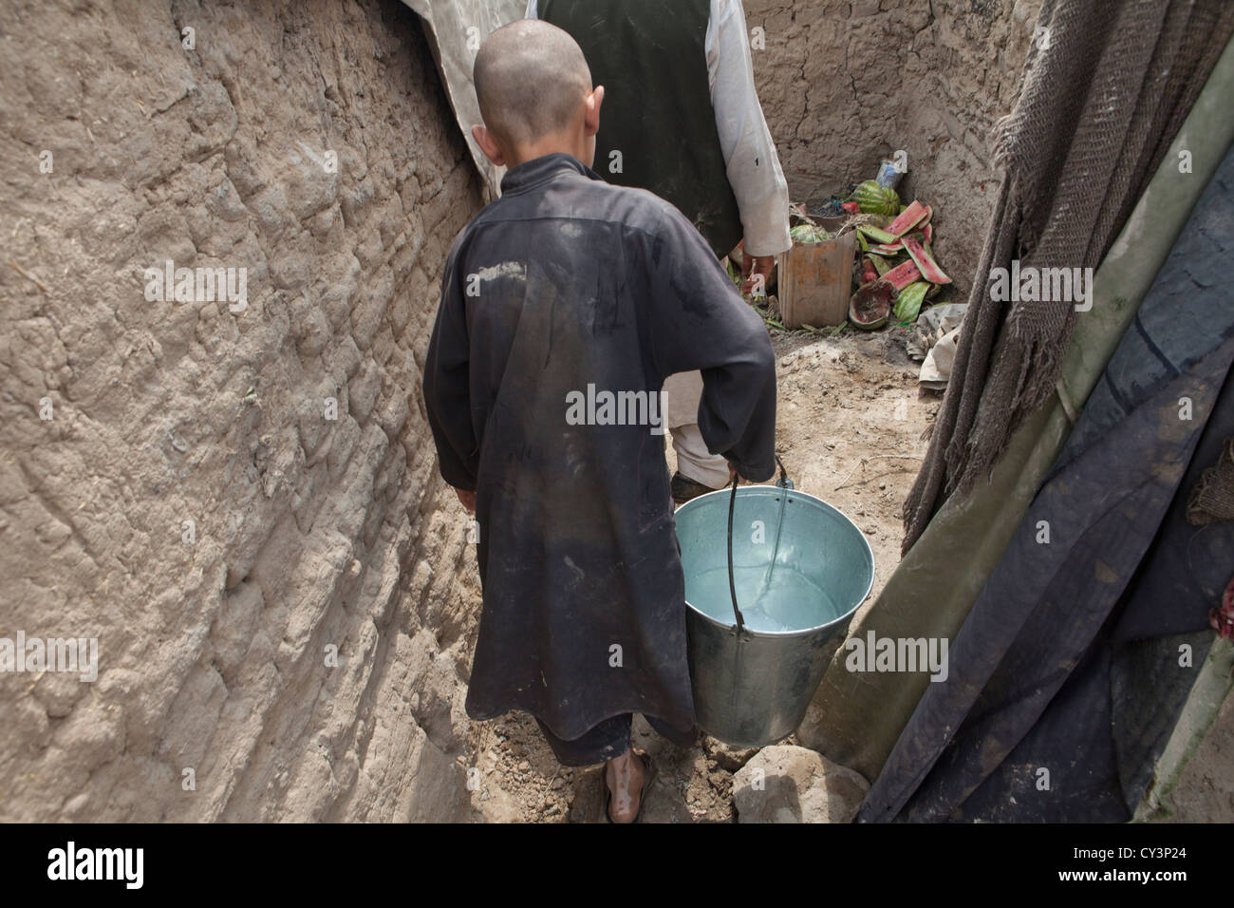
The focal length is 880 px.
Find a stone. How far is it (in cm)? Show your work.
Position in the image: (796, 788)
Endpoints: (733, 785), (868, 791)
Size in the image = sqrt((868 - 733)^2 + (791 - 785)^2) = 135 px
Physical size: about 23.5 cm
Depth = focal length * physical size / size in the image = 880 * 23.5 / 135 = 153.2 cm
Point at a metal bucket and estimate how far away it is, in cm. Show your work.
Position in the image: (773, 602)
Endpoints: (743, 745), (782, 479)
Size in the image = sqrt((782 - 743)^2 + (745 - 479)^2) = 269 px
Physical size: about 46.7 cm
Depth = focal length * physical size / size in the image = 880 * 46.7 / 269 = 152.8 cm
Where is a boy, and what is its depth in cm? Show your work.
Position in the image: (571, 460)
Endpoints: (553, 28), (608, 818)
Size in the image = sqrt((608 - 553)^2 + (818 - 28)^2) = 792 px
Physical size: about 101.8 cm
Depth = focal length * physical size / size in the image = 880 * 101.8 / 792 = 113.1 cm
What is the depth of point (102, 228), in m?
0.861
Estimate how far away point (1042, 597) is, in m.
1.178
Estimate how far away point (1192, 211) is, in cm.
99.9
